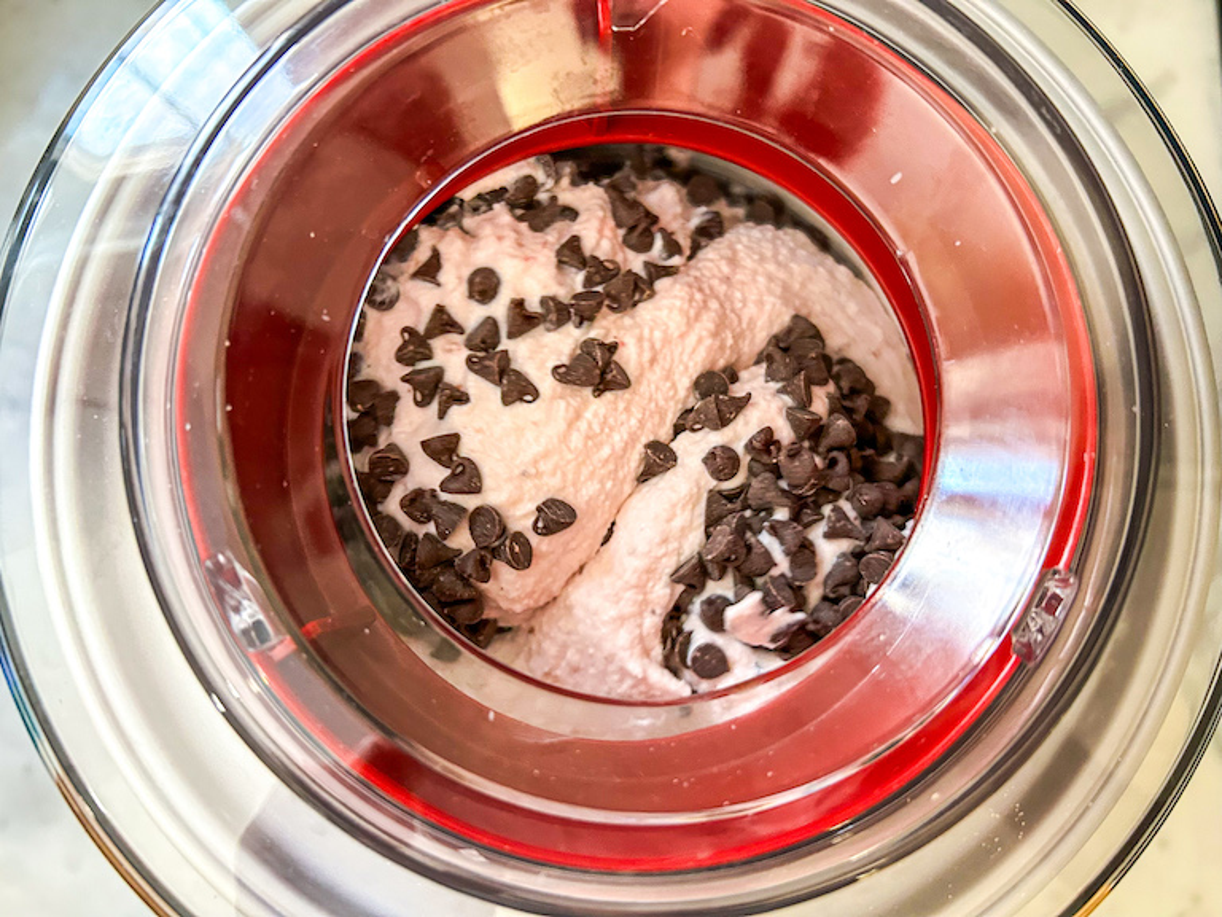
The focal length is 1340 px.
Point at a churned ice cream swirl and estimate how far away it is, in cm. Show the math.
Location: (607, 395)
Endpoints: (358, 343), (907, 505)
Size in the image = sqrt((907 - 358)^2 + (505 - 343)^2) = 572 px
Actual size: about 12.0 cm
Distance = focal length * actual size / size in the image = 1340 * 12.0 / 572 = 28.1 cm
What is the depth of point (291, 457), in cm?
27.2
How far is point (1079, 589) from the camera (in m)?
0.256
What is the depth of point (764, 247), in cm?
29.1
